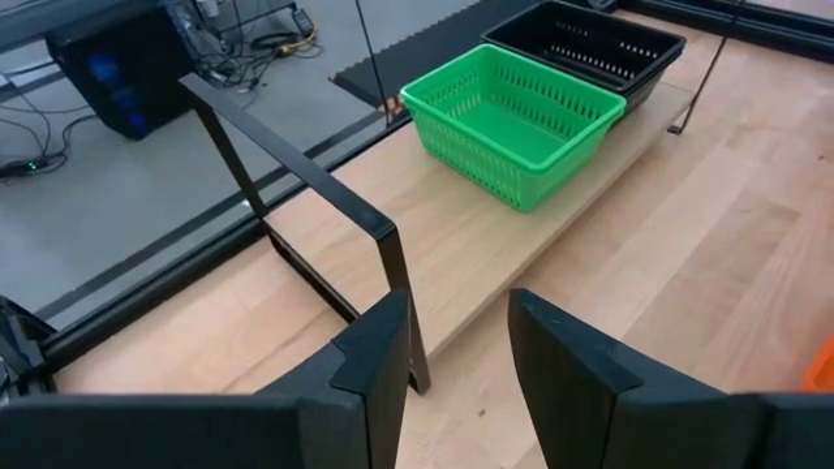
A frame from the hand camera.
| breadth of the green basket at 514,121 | 15.6 centimeters |
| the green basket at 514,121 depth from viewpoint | 41.6 centimeters |
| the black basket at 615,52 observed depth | 43.0 centimeters |
